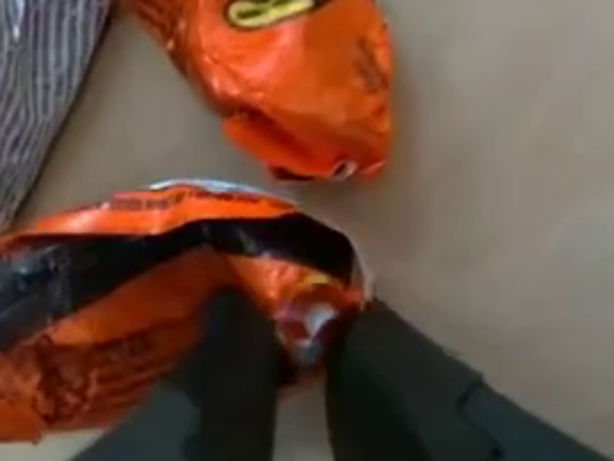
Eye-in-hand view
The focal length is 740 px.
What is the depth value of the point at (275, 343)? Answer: approximately 0.094 meters
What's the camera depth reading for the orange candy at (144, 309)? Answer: approximately 0.104 meters
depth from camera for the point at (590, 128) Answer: approximately 0.110 meters
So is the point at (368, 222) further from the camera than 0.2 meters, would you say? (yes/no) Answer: no
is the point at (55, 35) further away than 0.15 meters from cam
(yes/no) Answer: no
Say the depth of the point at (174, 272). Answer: approximately 0.102 meters
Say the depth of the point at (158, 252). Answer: approximately 0.101 meters
